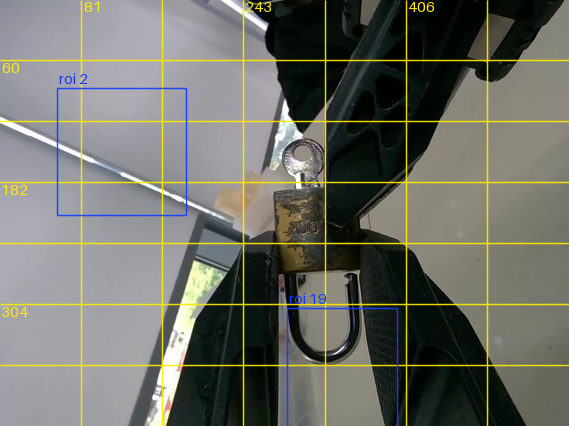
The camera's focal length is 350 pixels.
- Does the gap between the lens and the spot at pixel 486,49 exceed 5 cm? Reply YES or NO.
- YES
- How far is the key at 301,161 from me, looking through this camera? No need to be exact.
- 10 cm
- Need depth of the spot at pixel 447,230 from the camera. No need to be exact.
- 29 cm
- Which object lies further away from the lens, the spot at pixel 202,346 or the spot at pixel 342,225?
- the spot at pixel 342,225
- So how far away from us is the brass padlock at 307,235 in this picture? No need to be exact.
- 10 cm
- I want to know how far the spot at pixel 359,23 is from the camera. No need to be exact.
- 12 cm
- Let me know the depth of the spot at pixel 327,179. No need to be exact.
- 10 cm
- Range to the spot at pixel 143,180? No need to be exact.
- 104 cm
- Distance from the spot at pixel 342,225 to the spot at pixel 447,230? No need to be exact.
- 23 cm
